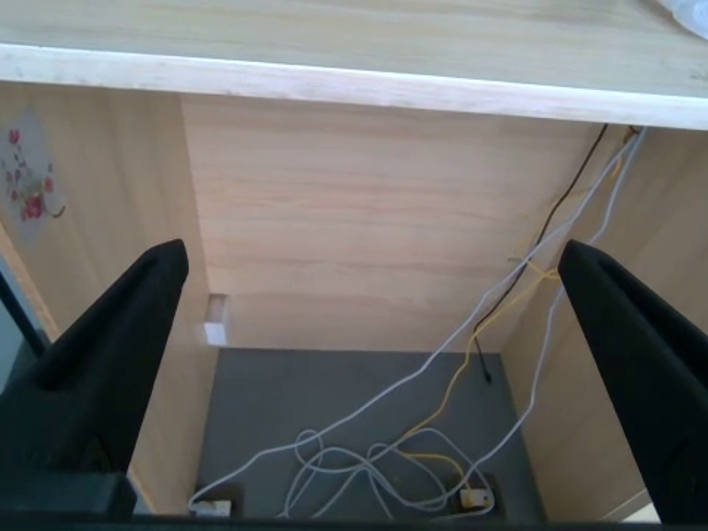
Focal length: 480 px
Prompt: Tell me the distance from the viewpoint to point [310, 177]. I need it in cm.
Response: Approx. 88.2 cm

Prompt: which one closer to camera, point [425, 195] or point [491, 385]?
Response: Point [425, 195]

Prompt: Tell me which of point [530, 106] and point [424, 453] is more distant from the lens.
Response: Point [424, 453]

Prompt: Compare the depth of point [189, 106] and point [539, 370]; which is closer to the camera?
Response: Point [189, 106]

Prompt: What is the distance between point [425, 195] and point [530, 106], measured point to point, in cm?
Response: Approx. 68.0 cm

